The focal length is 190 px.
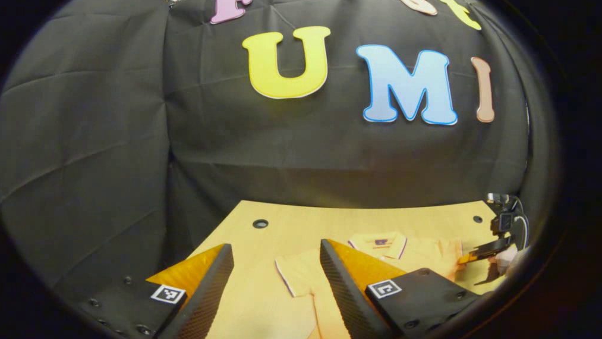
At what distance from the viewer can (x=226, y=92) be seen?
0.87 meters

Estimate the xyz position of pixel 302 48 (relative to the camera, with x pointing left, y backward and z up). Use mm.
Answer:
(-35, -766, 674)

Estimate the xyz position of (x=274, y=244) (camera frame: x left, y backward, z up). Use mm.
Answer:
(97, -707, -342)

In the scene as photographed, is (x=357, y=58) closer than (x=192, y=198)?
Yes

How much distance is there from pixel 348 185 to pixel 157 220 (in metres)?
1.15

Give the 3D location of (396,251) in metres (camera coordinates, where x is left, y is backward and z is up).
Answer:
(-0.370, -0.587, -0.349)

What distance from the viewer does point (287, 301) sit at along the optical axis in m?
0.44

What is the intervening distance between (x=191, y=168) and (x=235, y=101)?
0.55 meters

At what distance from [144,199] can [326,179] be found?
1.03m

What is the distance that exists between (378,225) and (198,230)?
118.7 cm

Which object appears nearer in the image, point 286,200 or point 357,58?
point 357,58

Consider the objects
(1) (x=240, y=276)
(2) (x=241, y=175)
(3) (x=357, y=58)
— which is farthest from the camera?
(2) (x=241, y=175)

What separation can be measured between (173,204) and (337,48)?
1.44 m

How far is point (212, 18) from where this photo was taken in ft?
2.46

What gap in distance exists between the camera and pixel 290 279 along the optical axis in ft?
1.71

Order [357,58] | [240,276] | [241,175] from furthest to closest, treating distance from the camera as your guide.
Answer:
1. [241,175]
2. [357,58]
3. [240,276]

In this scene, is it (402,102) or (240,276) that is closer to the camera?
(240,276)

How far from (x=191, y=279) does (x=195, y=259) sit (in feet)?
0.10

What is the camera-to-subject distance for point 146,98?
77.9 cm

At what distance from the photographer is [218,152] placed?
3.193ft

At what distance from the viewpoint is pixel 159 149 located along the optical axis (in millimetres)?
933

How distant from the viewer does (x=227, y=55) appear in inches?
31.70

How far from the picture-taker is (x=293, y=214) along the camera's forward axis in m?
0.92
